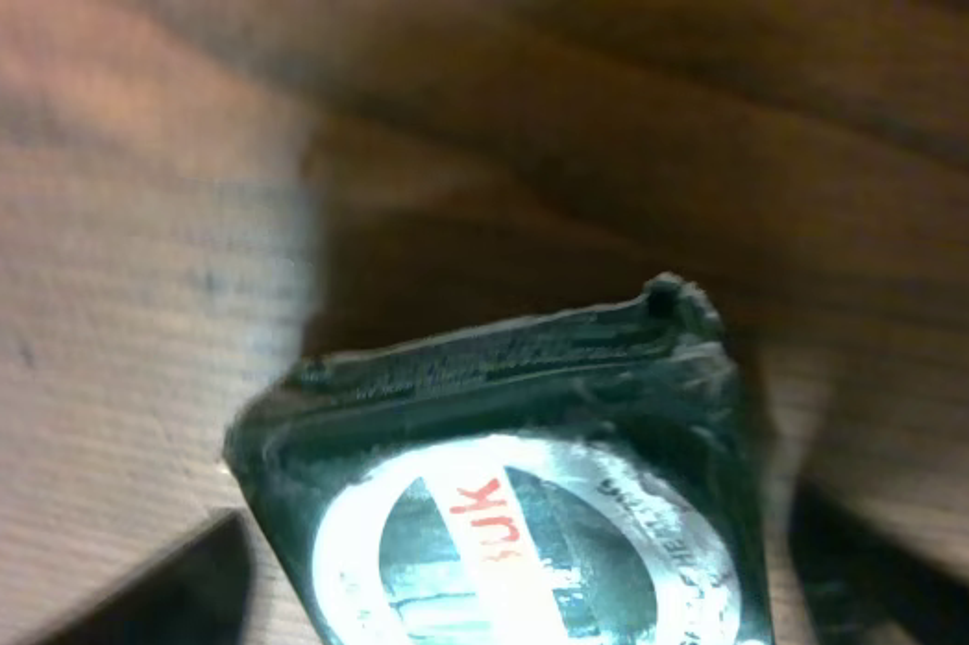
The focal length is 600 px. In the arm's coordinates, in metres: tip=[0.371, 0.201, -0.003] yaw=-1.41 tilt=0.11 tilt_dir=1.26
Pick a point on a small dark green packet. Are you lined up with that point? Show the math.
Small dark green packet: pixel (494, 474)
Where the gripper would land: (501, 550)
Offset right in the picture ~ 0.002 m
Offset up in the picture ~ 0.028 m
Picture right, in the arm's axes = (cos(yaw), sin(yaw)) = (cos(-1.41), sin(-1.41)) = (0.160, -0.987)
Picture up, in the arm's axes = (-sin(yaw), cos(yaw)) = (0.987, 0.160)
Move = offset right * picture right + offset up * picture up = 0.002 * (0.160, -0.987) + 0.028 * (0.987, 0.160) = (0.028, 0.003) m
New position = tip + move = (0.371, 0.201) + (0.028, 0.003) = (0.399, 0.204) m
Length of the move = sqrt(0.028**2 + 0.003**2) = 0.028 m
Lined up (within 0.02 m)? 0.028 >= 0.02, so no
